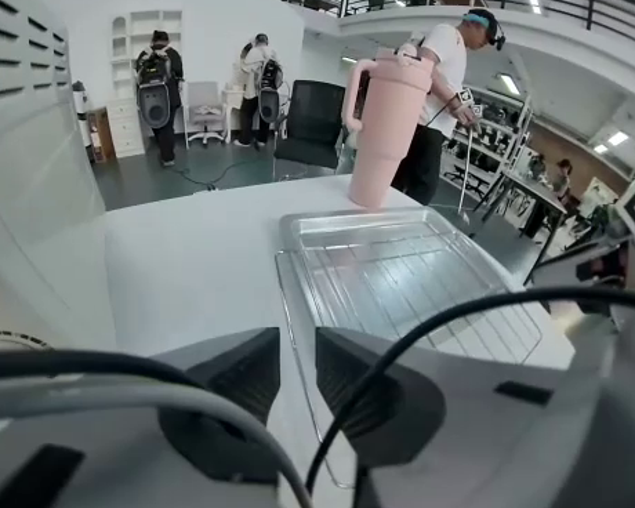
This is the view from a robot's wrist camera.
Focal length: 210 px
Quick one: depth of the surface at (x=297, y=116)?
1.548m.
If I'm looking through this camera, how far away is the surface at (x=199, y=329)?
0.171m.
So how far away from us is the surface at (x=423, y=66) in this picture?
0.208m.
